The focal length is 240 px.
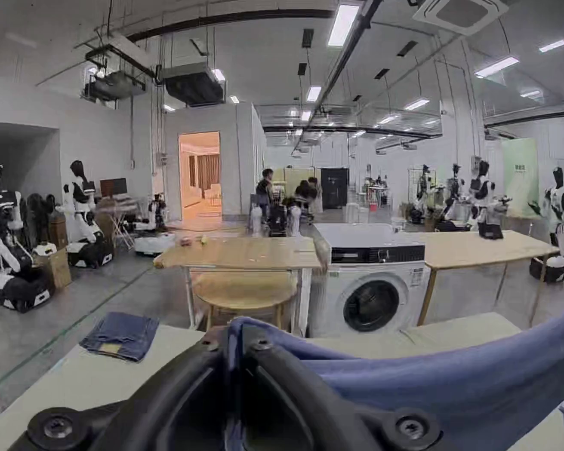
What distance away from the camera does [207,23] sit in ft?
8.909

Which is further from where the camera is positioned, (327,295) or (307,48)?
(307,48)

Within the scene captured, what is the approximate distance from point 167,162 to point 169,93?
6.454 ft

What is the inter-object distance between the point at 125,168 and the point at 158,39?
3.324 metres

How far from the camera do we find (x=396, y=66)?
702.1 centimetres

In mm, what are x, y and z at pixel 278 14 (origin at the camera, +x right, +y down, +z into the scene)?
(122, -3030, 2697)

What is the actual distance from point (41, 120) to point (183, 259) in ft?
13.479

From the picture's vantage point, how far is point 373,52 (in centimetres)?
623.4

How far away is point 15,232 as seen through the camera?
5.142ft

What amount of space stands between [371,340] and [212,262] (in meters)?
0.905

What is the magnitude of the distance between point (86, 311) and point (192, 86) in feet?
15.335

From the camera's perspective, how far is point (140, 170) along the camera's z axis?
5.082 meters

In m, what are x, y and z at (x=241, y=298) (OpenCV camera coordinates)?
(-0.248, 0.471, 1.512)

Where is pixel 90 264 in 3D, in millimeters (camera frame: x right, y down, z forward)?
(-2559, 556, 2593)

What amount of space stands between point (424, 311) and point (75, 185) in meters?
3.963

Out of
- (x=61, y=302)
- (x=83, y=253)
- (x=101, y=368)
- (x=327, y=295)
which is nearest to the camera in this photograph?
(x=101, y=368)

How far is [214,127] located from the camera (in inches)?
224.93

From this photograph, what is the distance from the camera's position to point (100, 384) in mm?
508

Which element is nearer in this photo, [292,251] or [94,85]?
[292,251]

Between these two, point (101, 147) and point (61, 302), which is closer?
point (61, 302)

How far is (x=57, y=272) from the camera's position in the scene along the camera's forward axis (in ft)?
6.210

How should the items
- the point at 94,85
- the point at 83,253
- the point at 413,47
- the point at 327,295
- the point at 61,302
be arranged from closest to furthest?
1. the point at 327,295
2. the point at 61,302
3. the point at 83,253
4. the point at 94,85
5. the point at 413,47

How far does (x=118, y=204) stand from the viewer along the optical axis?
4024mm
